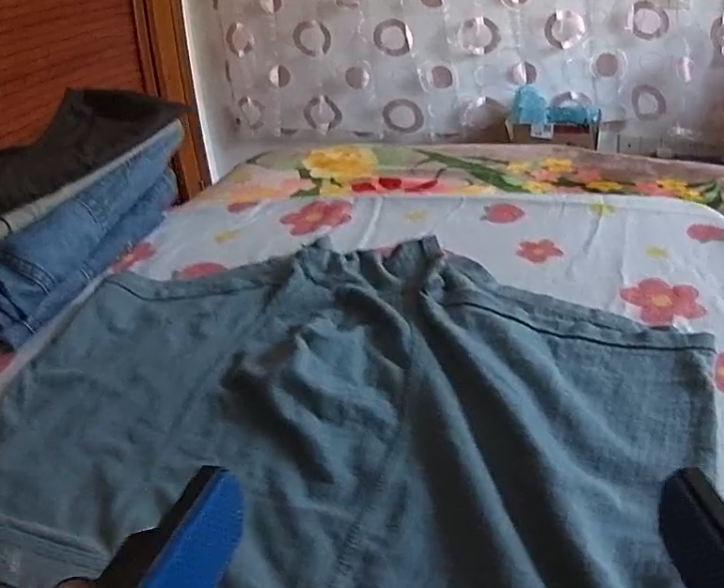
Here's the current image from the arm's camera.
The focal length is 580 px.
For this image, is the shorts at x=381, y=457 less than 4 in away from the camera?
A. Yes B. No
B
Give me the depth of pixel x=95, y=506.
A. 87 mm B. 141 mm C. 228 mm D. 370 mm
C
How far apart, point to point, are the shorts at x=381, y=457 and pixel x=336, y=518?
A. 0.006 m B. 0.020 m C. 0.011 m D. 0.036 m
D
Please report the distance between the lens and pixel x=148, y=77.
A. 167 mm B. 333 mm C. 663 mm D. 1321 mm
D
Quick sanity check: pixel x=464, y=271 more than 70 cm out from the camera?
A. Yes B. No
B
